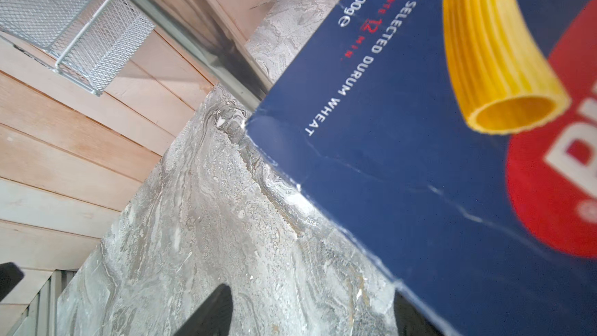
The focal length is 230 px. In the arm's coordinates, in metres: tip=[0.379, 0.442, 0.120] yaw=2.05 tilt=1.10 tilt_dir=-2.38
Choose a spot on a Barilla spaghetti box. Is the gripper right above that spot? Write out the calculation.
Barilla spaghetti box: at (457, 117)
Spot straight below the gripper: (375, 304)
Offset right in the image ≈ 0.065 m
Offset up in the image ≈ 0.038 m
Image right, in the arm's axes = (cos(yaw), sin(yaw)) = (cos(2.05), sin(2.05)) = (-0.461, 0.887)
Image up, in the arm's axes = (-sin(yaw), cos(yaw)) = (-0.887, -0.461)
Move = offset right * image right + offset up * image up = 0.065 * (-0.461, 0.887) + 0.038 * (-0.887, -0.461) = (-0.064, 0.040) m
New position = tip + move = (0.379, 0.442) + (-0.064, 0.040) = (0.315, 0.482) m
Distance to move = sqrt((-0.064)^2 + 0.040^2) = 0.075 m
Lined up (within 0.02 m)? 0.075 >= 0.02, so no
